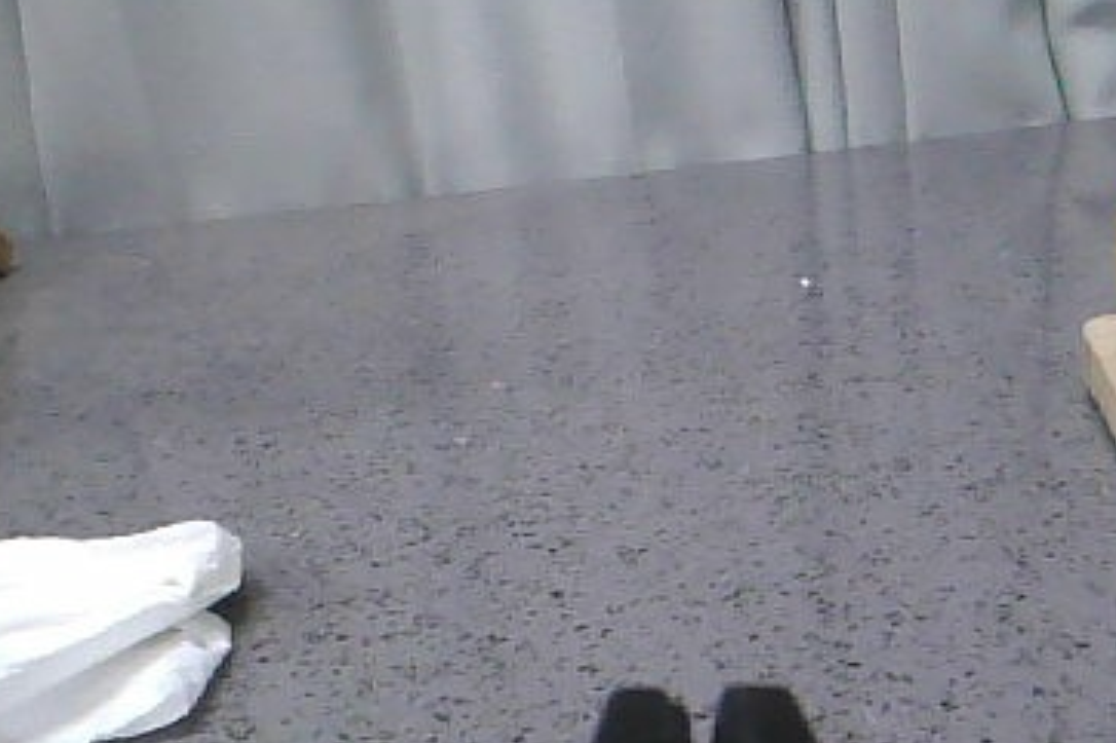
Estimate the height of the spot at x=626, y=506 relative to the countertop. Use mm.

0 millimeters

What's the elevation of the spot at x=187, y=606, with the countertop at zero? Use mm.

16 millimeters

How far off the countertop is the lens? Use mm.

171 millimeters

